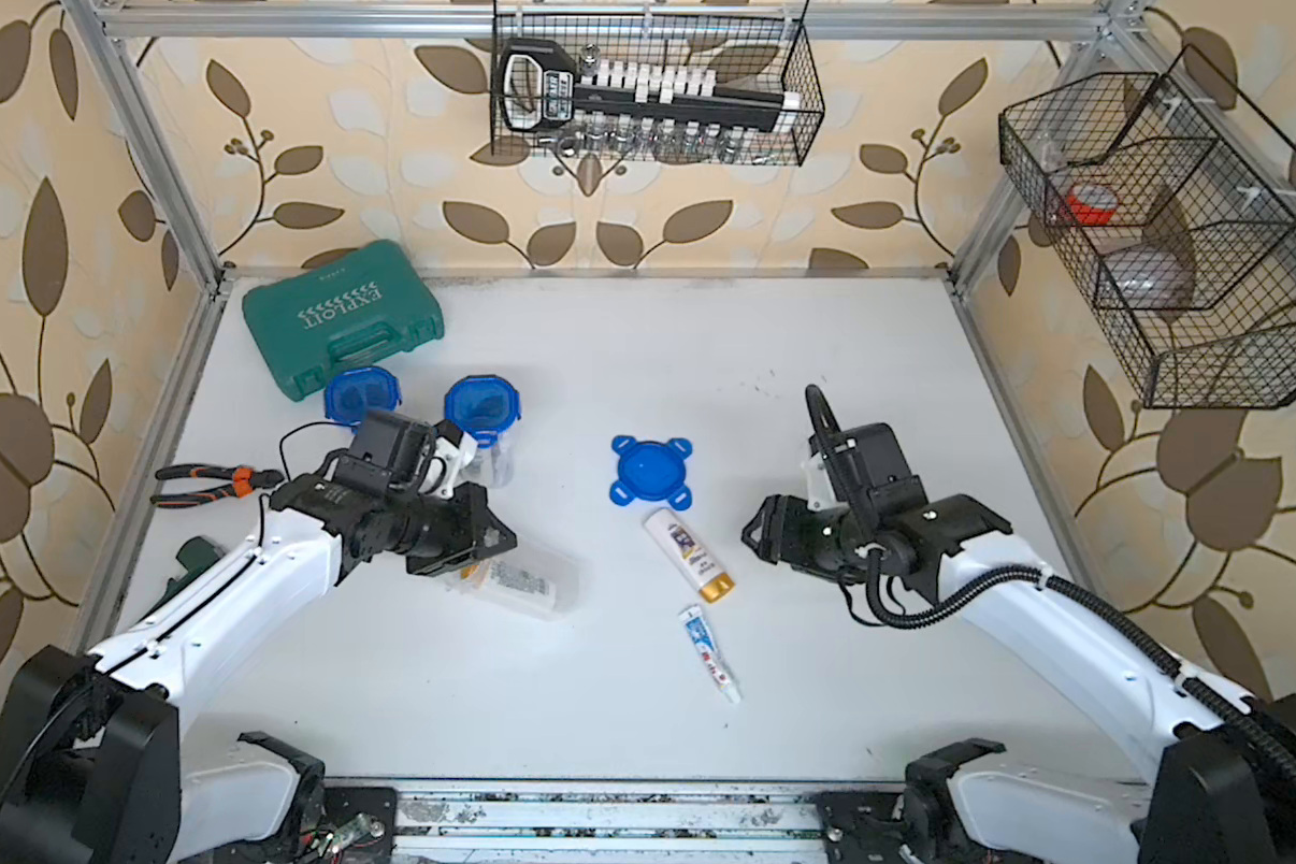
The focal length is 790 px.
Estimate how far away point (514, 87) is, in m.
0.869
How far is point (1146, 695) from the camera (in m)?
0.452
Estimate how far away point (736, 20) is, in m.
0.923
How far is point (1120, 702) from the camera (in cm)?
46.3
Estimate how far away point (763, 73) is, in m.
0.998
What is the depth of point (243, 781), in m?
0.580
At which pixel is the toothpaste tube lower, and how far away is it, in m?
(700, 633), 0.873 m
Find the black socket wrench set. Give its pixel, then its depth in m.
(582, 95), 0.858 m
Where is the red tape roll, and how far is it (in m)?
(1092, 203), 0.827 m
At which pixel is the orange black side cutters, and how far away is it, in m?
(240, 480), 0.994 m
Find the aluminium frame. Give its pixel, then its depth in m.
(112, 25), 0.944 m
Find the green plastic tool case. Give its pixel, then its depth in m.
(363, 311), 1.125 m
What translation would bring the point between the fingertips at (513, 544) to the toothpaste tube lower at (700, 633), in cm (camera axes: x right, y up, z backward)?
20.5, -11.0, -4.8
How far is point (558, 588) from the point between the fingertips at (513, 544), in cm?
10.8
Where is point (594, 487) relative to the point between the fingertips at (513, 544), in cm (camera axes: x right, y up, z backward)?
9.7, 3.1, -16.6
